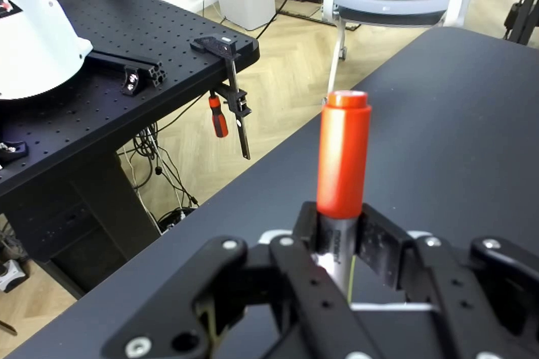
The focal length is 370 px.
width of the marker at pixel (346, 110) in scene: 1.8 cm
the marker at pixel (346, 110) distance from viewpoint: 13.9 cm
